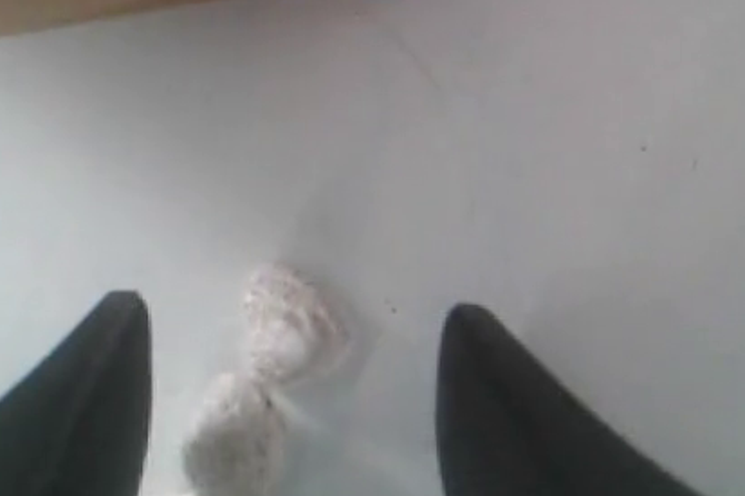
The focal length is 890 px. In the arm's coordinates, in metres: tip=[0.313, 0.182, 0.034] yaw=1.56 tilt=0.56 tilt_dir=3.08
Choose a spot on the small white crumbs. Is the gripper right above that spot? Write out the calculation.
Small white crumbs: at (240, 426)
Going straight down, the gripper lands at: (292, 371)
Gap right in the picture ≈ -0.008 m
Gap up in the picture ≈ -0.009 m
Picture right, in the arm's axes = (cos(yaw), sin(yaw)) = (cos(1.56), sin(1.56)) = (0.011, 1.000)
Picture up, in the arm's axes = (-sin(yaw), cos(yaw)) = (-1.000, 0.011)
Move = gap right * picture right + gap up * picture up = -0.008 * (0.011, 1.000) + (-0.009) * (-1.000, 0.011) = (0.009, -0.008) m
Goal = tip + move = (0.313, 0.182) + (0.009, -0.008) = (0.322, 0.174) m
Length of the move = sqrt(0.009^2 + (-0.008)^2) = 0.012 m
Lined up (within 0.02 m)? 0.012 < 0.02, so yes
